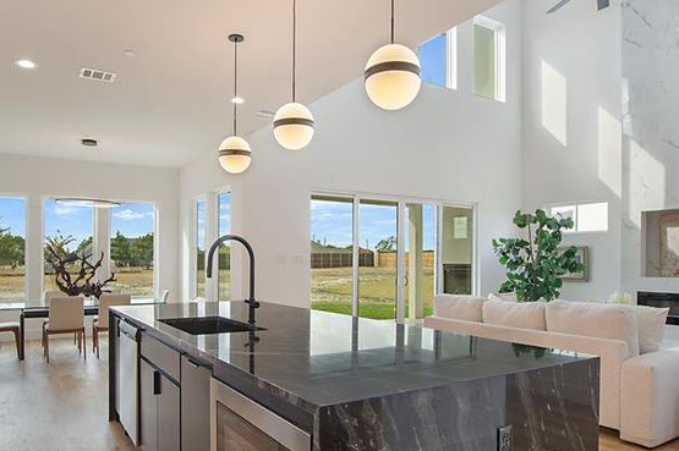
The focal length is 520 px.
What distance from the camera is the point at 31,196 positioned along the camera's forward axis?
296 inches

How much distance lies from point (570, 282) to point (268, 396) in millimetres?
7887

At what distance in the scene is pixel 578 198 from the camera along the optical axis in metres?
8.42

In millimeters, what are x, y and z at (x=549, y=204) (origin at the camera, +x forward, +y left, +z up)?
(8903, -3447, 314)

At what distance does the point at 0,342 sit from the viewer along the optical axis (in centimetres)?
691

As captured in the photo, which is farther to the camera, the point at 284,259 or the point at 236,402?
the point at 284,259

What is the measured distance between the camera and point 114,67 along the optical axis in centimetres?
418

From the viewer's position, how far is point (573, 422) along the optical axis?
1730 millimetres

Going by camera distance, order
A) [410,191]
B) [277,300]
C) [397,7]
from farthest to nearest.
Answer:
[410,191], [277,300], [397,7]

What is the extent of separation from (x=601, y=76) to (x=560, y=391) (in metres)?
7.83

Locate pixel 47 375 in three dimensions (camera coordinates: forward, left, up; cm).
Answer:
(491, 294, -151)

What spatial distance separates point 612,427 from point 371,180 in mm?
4766

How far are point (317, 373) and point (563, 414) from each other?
84cm

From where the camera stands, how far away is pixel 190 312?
302 centimetres

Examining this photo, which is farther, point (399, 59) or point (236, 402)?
point (399, 59)

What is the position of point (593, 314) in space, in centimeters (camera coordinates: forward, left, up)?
(356, -169, -61)

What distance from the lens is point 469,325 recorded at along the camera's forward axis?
4.15 meters

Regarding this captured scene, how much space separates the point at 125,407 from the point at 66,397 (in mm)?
1526

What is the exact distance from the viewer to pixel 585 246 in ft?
26.7

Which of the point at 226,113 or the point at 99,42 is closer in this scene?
the point at 99,42

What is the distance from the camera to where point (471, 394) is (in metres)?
1.44

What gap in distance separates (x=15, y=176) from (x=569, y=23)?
8882mm

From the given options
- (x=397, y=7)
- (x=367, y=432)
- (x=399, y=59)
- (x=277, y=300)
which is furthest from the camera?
(x=277, y=300)
